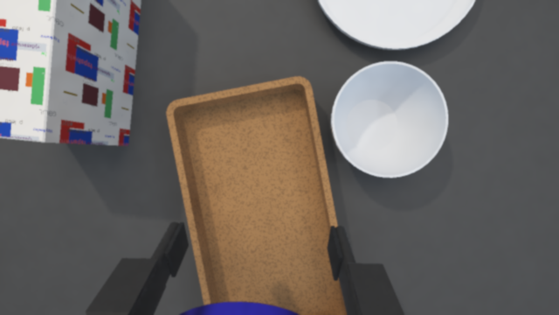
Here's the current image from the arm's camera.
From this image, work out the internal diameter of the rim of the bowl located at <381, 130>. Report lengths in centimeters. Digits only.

8

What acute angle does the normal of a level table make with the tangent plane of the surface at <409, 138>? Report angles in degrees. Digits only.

37

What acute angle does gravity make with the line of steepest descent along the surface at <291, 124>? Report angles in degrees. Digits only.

90

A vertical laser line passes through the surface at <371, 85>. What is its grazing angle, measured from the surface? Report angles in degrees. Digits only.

35

